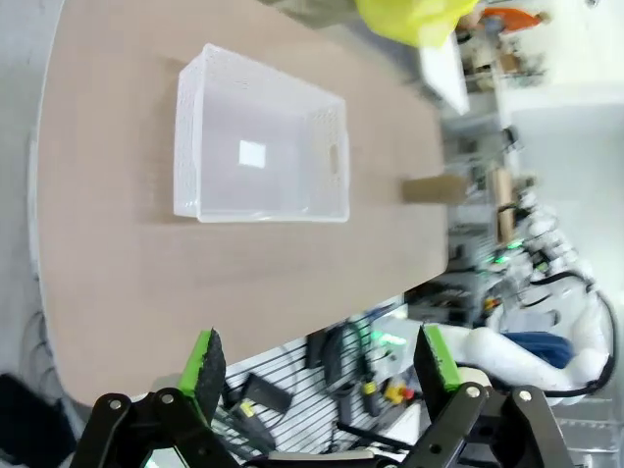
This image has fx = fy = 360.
**Camera distance of point (20, 303)?
A) 809 mm
B) 444 mm**
A

**Camera distance of point (176, 352)?
A) 210 mm
B) 420 mm**
B

**Camera distance of point (18, 201)?
A) 1537 mm
B) 442 mm
C) 237 mm
D) 824 mm**
D

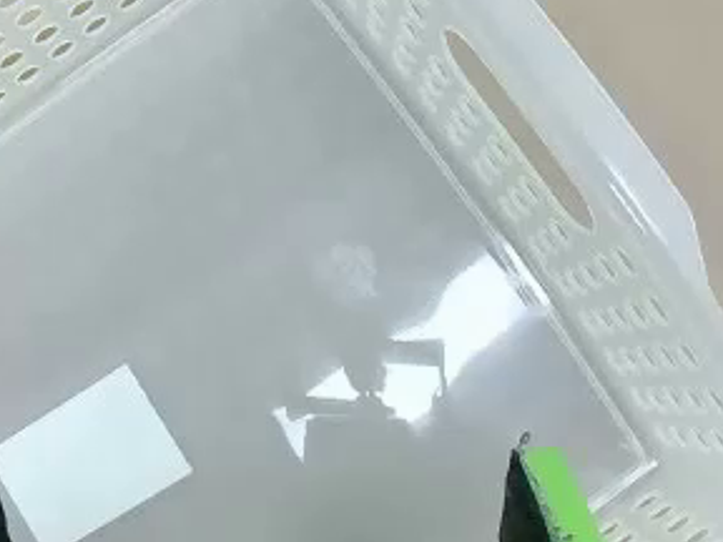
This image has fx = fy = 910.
**Camera distance of point (28, 269)?
A) 245 mm
B) 622 mm
C) 154 mm
D) 390 mm**
A

**Camera distance of point (305, 472)?
A) 106 mm
B) 242 mm
C) 70 mm
D) 160 mm**
B

**Camera distance of point (21, 51)?
A) 384 mm
B) 643 mm
C) 229 mm**
C

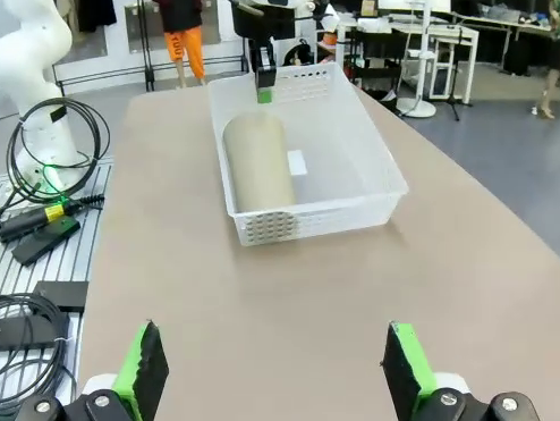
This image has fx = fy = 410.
**Camera distance of point (133, 310)?
A) 252 mm
B) 418 mm**
B

**Camera distance of point (71, 22)?
A) 1527 mm
B) 3193 mm
C) 349 mm
D) 731 mm**
B

**Camera distance of point (429, 149)?
A) 3480 mm
B) 1590 mm
C) 332 mm
D) 727 mm**
D

